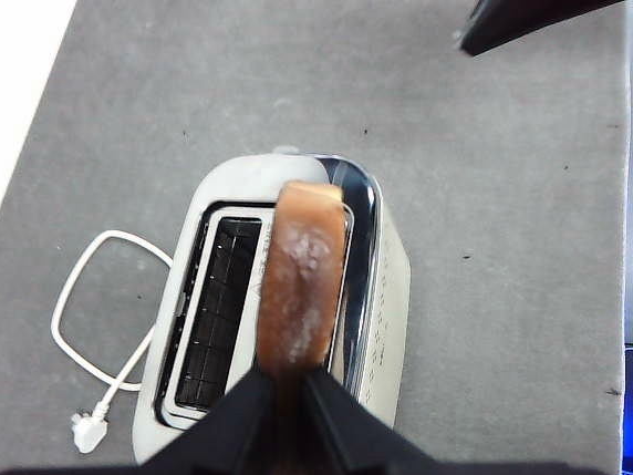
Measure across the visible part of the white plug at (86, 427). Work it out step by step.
Real span ≈ 3.8 cm
Endpoints: (72, 427), (106, 427)
Span in pixels = 106 − 72 = 34 px
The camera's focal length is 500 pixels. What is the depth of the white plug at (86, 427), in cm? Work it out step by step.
Depth = focal length × real span ÷ span in pixels = 500 × 3.8 ÷ 34 = 55.9 cm
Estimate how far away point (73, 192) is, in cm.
70.8
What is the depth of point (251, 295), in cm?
35.1
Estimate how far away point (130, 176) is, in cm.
67.9
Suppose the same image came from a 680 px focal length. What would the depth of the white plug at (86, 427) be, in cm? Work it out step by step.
Depth = focal length × real span ÷ span in pixels = 680 × 3.8 ÷ 34 = 76.0 cm
